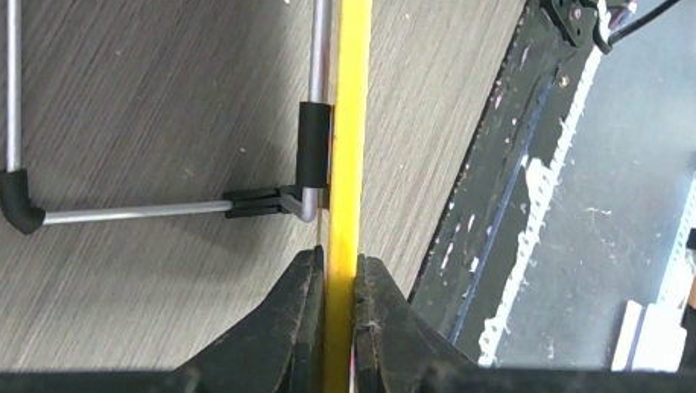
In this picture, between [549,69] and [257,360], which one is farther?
[549,69]

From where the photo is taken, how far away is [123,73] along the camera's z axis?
0.276 meters

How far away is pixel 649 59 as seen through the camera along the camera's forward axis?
68.0 cm

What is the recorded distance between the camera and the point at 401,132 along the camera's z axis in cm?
41.3

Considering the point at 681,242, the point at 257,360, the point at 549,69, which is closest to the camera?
the point at 257,360

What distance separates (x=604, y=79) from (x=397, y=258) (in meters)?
0.314

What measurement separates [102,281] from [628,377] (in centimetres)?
27.7

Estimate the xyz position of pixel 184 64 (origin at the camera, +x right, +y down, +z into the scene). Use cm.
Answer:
(-7.4, -6.0, 29.6)

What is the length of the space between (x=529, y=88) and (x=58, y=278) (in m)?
0.379

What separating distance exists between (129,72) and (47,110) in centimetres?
3.8

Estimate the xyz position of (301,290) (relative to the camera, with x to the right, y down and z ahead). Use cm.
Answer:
(-0.8, 1.6, 11.5)

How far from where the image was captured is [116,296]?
0.944 ft

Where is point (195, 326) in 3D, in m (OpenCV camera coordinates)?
(-0.075, 0.064, 0.320)

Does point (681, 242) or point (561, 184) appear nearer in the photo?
point (561, 184)

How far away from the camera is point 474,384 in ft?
0.120

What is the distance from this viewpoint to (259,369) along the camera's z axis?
82 millimetres

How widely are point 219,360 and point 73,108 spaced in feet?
0.683

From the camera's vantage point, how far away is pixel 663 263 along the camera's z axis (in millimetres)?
800

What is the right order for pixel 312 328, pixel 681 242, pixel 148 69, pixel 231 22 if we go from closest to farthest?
1. pixel 312 328
2. pixel 148 69
3. pixel 231 22
4. pixel 681 242

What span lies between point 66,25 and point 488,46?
0.997 feet

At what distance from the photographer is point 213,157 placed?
31.4cm

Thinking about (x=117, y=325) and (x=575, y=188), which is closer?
(x=117, y=325)

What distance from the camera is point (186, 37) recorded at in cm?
29.4
